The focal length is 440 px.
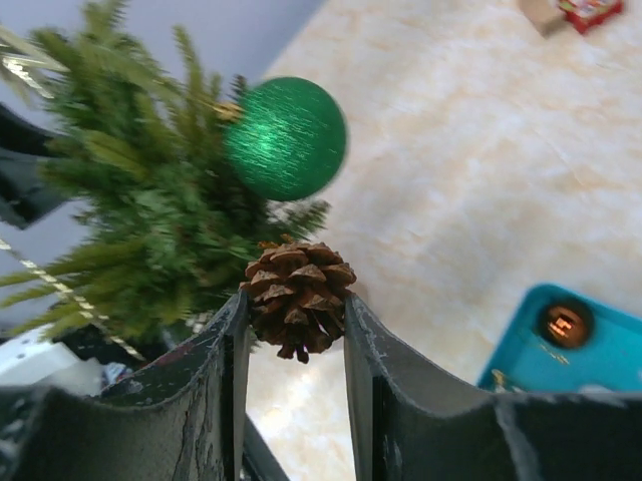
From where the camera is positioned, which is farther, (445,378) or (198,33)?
(198,33)

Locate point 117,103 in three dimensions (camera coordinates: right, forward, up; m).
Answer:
(-0.119, 0.251, 0.080)

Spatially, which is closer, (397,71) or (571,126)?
(571,126)

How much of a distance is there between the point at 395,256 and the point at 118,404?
1.580 ft

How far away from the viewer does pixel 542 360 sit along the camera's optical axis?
0.41 metres

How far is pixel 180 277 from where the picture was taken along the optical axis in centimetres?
28.0

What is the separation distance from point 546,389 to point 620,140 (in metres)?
0.27

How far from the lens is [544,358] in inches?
16.14

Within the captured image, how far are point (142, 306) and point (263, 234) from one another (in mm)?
85

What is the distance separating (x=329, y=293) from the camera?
5.54 inches

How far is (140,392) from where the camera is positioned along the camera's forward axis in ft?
0.23

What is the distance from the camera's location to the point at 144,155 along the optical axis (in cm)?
26.6

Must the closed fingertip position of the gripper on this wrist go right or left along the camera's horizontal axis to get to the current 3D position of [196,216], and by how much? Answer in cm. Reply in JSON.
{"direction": "left", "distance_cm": 6.3}

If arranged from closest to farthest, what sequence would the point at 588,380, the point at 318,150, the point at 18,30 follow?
the point at 318,150
the point at 588,380
the point at 18,30

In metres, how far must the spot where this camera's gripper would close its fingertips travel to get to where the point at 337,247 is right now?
0.43

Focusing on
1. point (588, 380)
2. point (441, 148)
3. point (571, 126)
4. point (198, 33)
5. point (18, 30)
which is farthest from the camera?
point (198, 33)

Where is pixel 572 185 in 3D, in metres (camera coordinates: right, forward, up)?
(0.265, 0.461, 0.058)

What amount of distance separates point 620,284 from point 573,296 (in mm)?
62

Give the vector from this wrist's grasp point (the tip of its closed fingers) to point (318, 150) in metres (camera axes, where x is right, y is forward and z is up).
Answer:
(0.006, 0.102, 0.073)

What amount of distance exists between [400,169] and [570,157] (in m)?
0.19

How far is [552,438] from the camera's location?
0.03m

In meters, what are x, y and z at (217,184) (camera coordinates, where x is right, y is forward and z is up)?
(-0.063, 0.263, 0.034)

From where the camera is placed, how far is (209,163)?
0.27 metres

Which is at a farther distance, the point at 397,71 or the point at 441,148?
the point at 397,71

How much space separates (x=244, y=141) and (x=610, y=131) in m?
0.42

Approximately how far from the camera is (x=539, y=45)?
54.8cm

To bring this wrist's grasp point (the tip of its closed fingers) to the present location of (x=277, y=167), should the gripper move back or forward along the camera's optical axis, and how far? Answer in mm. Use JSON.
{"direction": "forward", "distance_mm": 101}
